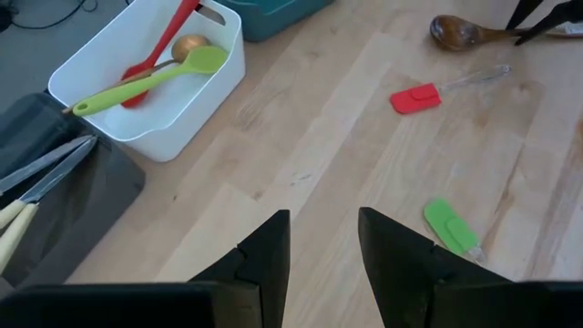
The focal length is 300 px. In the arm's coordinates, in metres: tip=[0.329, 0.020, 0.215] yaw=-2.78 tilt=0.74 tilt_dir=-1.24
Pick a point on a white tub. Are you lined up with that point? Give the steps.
White tub: pixel (196, 100)
Spot straight below the gripper: (300, 264)
Offset right in the image: about -0.119 m
Offset up in the image: about 0.177 m
Image right, in the arm's axes = (cos(yaw), sin(yaw)) = (cos(-2.78), sin(-2.78)) = (-0.935, -0.354)
Image up, in the arm's axes = (-sin(yaw), cos(yaw)) = (0.354, -0.935)
Move = offset right * image right + offset up * image up = -0.119 * (-0.935, -0.354) + 0.177 * (0.354, -0.935) = (0.174, -0.123) m
Target = tip + move = (0.329, 0.020) + (0.174, -0.123) = (0.503, -0.103) m
Length of the move = sqrt(0.174^2 + (-0.123)^2) = 0.213 m
Lined up (within 0.02 m)? 0.213 >= 0.02, so no
